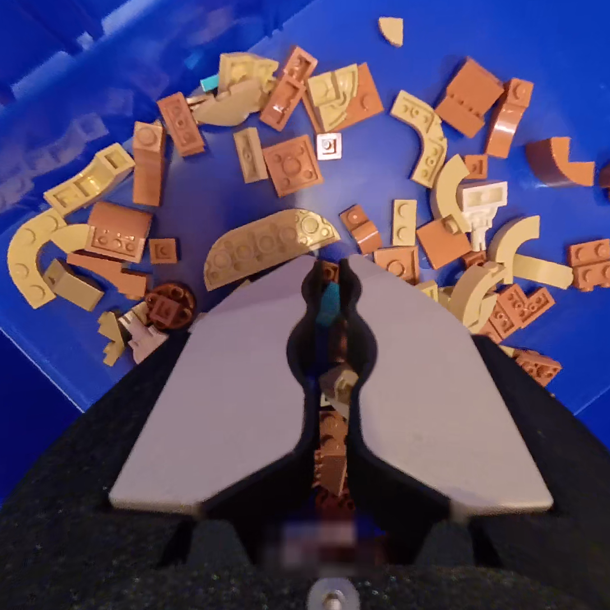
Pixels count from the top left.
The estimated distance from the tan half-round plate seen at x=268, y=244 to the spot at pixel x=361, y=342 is 67mm.
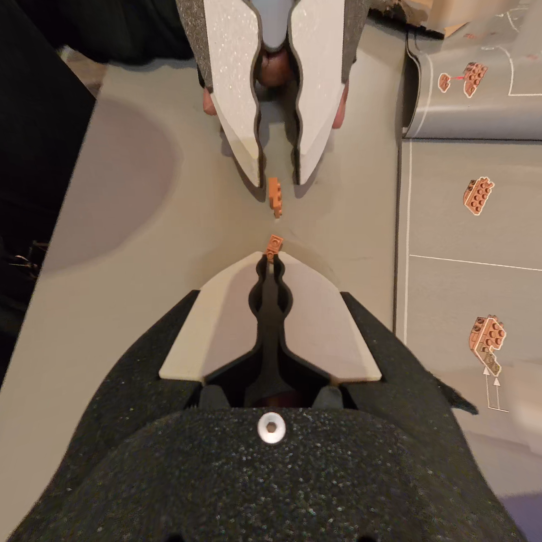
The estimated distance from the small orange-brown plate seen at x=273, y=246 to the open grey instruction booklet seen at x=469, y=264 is 122mm.
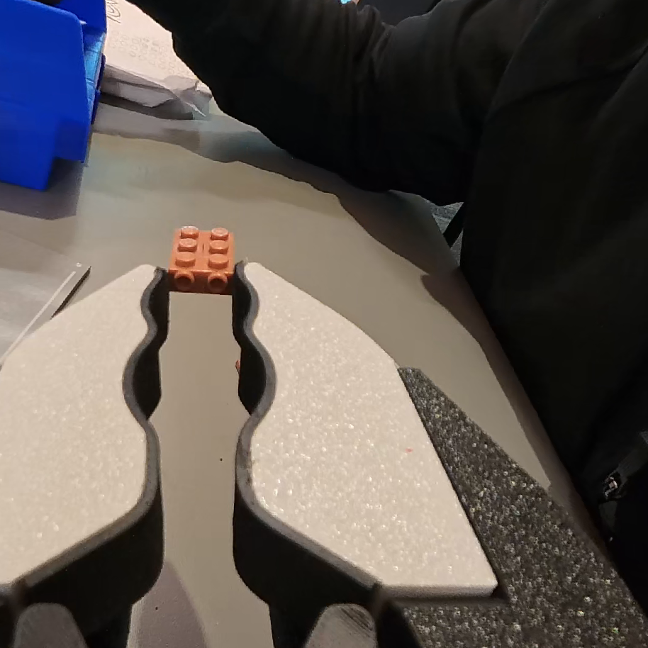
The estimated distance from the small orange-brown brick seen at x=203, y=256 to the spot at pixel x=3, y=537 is 90mm.
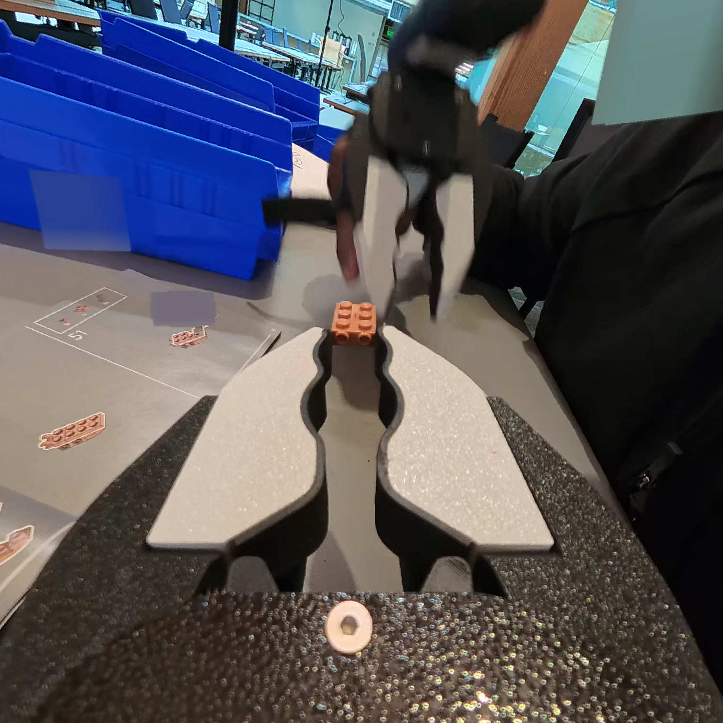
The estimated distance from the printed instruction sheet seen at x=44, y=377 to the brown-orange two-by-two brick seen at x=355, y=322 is 171mm.
